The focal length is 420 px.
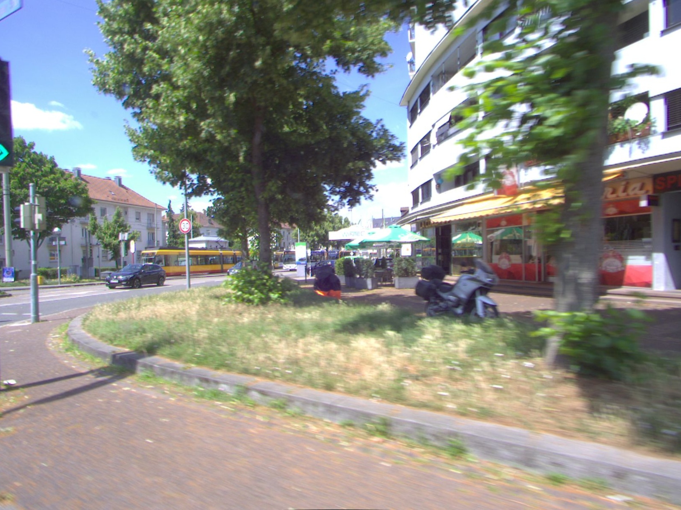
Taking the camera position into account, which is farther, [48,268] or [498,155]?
[48,268]

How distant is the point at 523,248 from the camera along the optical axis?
18.9 metres

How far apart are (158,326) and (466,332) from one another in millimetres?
4858

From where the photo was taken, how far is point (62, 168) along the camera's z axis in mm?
38580

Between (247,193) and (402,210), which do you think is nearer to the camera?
(247,193)

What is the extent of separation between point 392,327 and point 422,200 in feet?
67.0

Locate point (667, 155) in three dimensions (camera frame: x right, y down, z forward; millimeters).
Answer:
(8114, -2372, 10519)

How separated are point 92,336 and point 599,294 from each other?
6.96 meters

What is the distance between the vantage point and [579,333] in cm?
362

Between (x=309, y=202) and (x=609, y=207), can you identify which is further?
(x=309, y=202)

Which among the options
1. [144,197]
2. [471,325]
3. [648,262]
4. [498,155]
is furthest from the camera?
[144,197]

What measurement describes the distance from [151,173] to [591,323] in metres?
9.94

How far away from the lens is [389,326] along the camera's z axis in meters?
6.41

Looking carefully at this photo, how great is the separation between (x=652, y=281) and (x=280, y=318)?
10.8m

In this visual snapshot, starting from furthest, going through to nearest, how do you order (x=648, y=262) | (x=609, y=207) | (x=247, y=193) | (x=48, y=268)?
1. (x=48, y=268)
2. (x=648, y=262)
3. (x=247, y=193)
4. (x=609, y=207)

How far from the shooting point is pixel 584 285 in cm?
371

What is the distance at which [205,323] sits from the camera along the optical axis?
24.3 feet

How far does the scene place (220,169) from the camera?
35.9ft

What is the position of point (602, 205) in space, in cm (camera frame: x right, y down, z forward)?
(224, -41, 361)

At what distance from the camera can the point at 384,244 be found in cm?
2150

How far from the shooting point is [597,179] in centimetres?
357

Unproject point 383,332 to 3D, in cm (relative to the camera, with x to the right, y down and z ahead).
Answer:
(62, 108, 600)

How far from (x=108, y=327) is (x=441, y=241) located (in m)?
23.9
